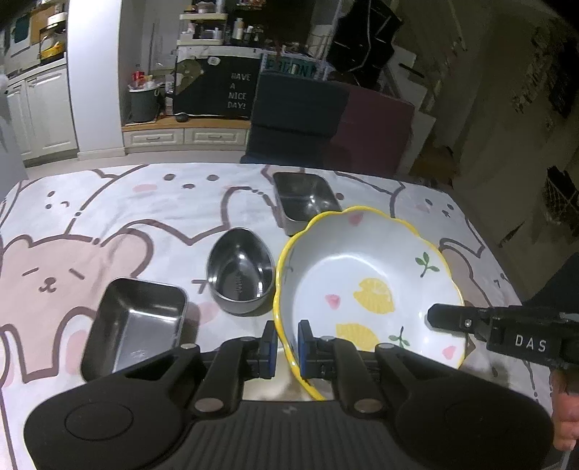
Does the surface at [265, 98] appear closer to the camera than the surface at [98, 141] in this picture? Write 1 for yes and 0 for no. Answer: 1
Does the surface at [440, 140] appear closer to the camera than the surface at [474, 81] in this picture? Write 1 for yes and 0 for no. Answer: 0
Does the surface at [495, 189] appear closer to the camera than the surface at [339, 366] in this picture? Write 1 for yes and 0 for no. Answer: 0
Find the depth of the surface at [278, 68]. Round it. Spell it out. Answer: One hundred fifty-four centimetres.
